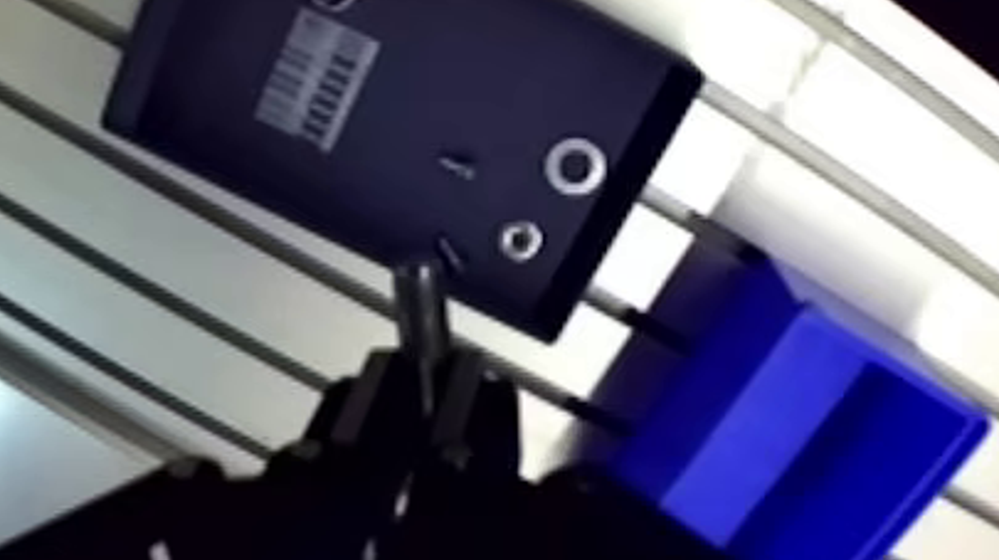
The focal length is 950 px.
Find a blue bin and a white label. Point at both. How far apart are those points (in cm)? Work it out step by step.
Blue bin: pixel (800, 445), depth ~ 43.9 cm
White label: pixel (326, 57), depth ~ 35.8 cm
Gap across the image ~ 26.3 cm
Depth gap = 43.9 - 35.8 = 8.1 cm
Straight-line distance = sqrt(gap across the image**2 + depth gap**2) = sqrt(26.3**2 + 8.1**2) = 27.5 cm
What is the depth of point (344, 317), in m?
0.404
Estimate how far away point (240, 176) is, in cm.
37.4
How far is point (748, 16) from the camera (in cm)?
36.5
